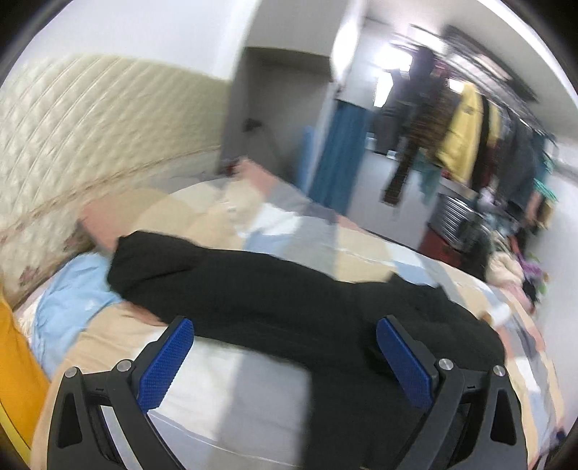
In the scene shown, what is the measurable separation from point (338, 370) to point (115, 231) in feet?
1.773

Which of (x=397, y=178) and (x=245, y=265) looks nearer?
(x=245, y=265)

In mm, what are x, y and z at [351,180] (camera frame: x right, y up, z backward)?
(643, 711, -2056)

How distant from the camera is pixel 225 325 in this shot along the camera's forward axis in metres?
0.336

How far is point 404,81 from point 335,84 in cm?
47.9

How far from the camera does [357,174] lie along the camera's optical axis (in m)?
2.027

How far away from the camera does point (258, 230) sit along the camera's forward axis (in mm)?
689

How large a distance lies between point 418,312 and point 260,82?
4.778 ft

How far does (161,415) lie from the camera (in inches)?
7.81

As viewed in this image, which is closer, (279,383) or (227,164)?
(279,383)

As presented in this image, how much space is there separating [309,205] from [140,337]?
830mm

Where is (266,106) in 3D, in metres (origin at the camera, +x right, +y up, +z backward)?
(-0.128, 0.937, -1.202)

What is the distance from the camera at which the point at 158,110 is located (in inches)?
19.97

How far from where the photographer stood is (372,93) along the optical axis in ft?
5.082

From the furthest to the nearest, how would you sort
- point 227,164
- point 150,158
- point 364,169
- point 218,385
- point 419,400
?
point 364,169
point 227,164
point 150,158
point 218,385
point 419,400

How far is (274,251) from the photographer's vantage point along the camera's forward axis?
616mm

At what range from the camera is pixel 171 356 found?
0.082m

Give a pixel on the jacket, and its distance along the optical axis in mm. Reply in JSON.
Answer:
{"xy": [253, 289], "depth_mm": 363}
